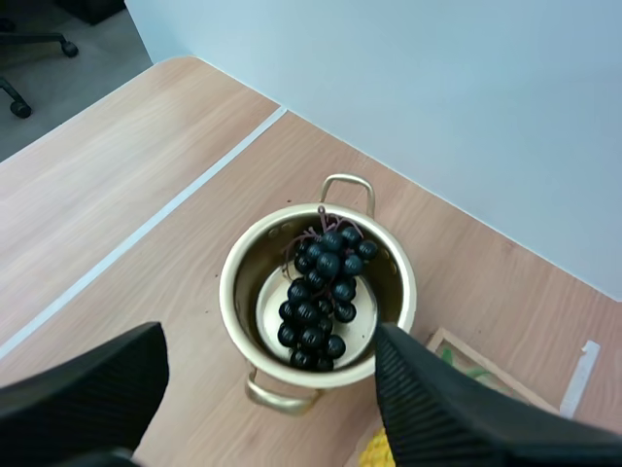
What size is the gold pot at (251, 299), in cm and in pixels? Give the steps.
True size ≈ 16.3 cm
Edges: (233, 341), (401, 246)
Size in pixels = √((401 − 233)² + (341 − 246)²) = 193 px
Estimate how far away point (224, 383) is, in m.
0.347
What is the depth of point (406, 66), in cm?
35.2
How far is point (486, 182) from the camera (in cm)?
39.1
